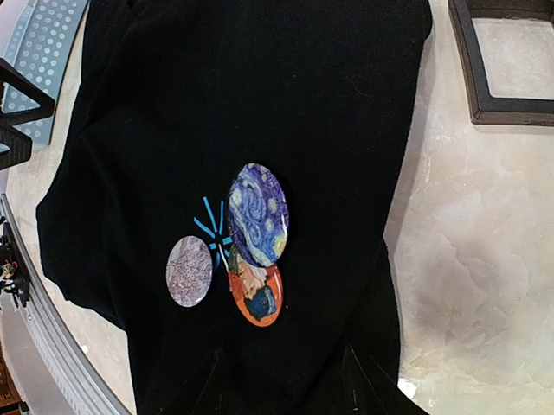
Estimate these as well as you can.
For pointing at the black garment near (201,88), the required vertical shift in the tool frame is up.
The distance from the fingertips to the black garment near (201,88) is 16.1 cm.
